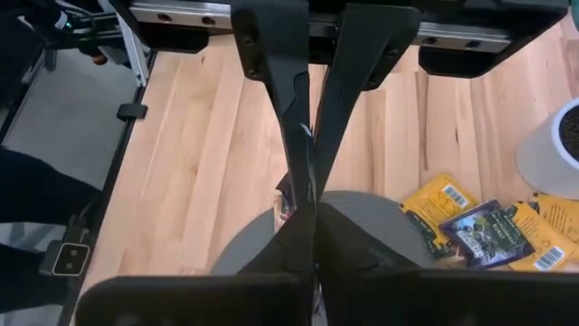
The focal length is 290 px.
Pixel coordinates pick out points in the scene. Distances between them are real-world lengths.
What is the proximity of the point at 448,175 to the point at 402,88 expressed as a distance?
14.3 centimetres

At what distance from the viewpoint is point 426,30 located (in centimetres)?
12.8

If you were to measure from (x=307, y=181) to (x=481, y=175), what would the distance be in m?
0.340

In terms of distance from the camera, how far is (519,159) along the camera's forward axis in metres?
0.349

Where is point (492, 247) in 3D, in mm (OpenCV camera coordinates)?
(223, 90, 315)

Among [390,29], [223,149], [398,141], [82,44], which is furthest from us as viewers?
[82,44]

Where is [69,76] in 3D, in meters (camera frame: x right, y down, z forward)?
(-1.420, -0.575, 1.893)

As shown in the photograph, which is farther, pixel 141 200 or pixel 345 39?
pixel 141 200

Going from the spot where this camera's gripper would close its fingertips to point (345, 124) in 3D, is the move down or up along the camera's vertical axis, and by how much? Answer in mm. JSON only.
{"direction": "up", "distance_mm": 34}

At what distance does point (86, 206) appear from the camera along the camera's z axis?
1.539 feet

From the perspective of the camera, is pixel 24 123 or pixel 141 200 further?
pixel 24 123

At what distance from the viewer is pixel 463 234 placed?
0.321 m

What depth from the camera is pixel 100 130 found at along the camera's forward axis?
65.01 inches

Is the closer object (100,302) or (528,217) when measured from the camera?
(100,302)

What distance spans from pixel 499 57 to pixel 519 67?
13.74 inches

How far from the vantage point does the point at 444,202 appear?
351mm

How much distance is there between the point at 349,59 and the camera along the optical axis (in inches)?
4.42

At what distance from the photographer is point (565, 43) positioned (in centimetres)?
39.4

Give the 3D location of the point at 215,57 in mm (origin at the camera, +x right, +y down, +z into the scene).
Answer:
(-129, -195, 532)

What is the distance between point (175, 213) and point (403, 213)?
32.2 centimetres

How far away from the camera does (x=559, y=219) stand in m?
0.318

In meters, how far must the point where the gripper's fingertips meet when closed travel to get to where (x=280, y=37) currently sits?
0.067

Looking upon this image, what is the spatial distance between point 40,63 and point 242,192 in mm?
2408

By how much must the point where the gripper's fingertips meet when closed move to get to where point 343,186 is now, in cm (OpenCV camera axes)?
(6.5, 1.0, 28.6)

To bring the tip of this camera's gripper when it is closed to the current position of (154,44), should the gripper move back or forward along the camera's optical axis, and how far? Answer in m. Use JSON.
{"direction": "forward", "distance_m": 0.047}

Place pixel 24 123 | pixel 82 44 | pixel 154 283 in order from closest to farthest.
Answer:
pixel 154 283 < pixel 82 44 < pixel 24 123

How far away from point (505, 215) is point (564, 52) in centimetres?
25.1
